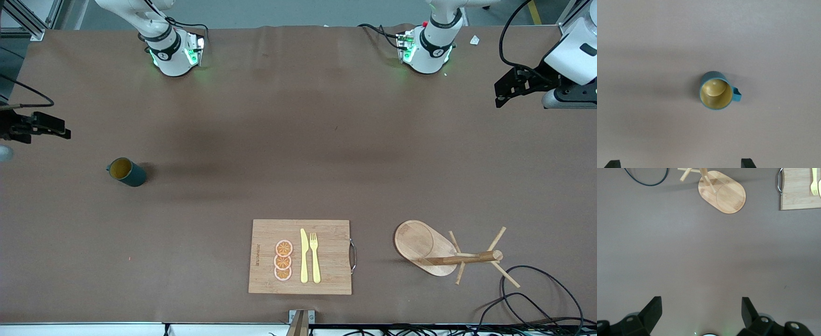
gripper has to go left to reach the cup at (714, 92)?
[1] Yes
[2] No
[2]
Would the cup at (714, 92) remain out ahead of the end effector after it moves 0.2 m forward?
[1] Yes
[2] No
[1]
